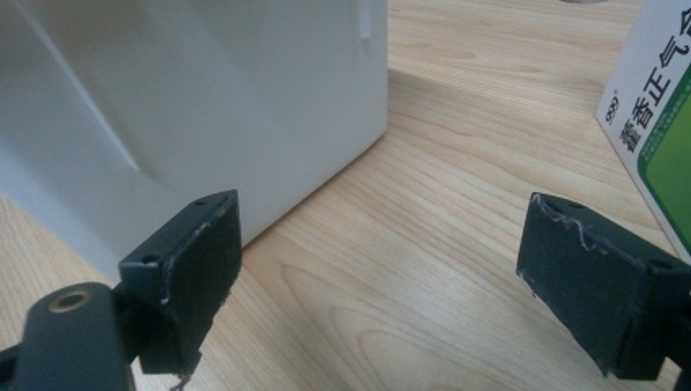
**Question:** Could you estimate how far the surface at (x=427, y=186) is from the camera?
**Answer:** It's roughly 18.1 cm from the lens.

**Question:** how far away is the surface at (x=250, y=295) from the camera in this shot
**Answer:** The depth is 14.8 cm.

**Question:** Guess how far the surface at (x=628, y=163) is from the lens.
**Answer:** About 17.2 cm.

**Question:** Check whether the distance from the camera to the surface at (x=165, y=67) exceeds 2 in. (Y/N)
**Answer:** Y

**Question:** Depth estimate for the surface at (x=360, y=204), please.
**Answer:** That's 17.8 cm.

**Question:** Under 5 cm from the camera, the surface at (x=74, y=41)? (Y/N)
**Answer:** N

